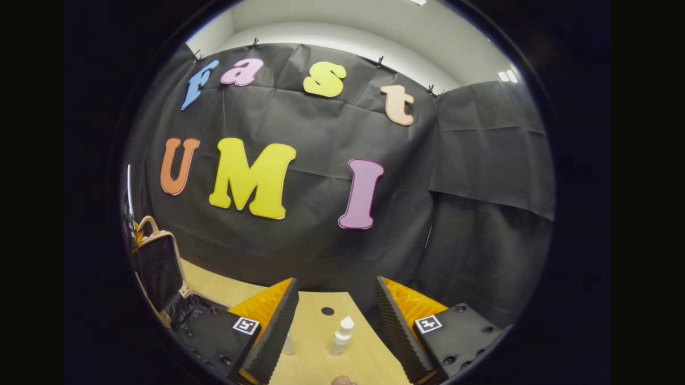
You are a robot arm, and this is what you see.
In the actual world, pixel (x=397, y=185) is how far from pixel (x=229, y=187) in cm? approx. 70.6 cm
Give the depth of pixel (x=401, y=202) relative to the camera. Measure in cm. approx. 83.8 cm
Given pixel (x=397, y=185) and pixel (x=229, y=187), return the one farther from the camera. pixel (x=397, y=185)
How far off is pixel (x=232, y=326) from whoever took this picture in cm? approx. 5.1 cm
Is pixel (x=376, y=172) nearer to the point the photo was taken from than pixel (x=442, y=148)? True or false? true
Range to pixel (x=386, y=131) in cm? approx. 78.7 cm
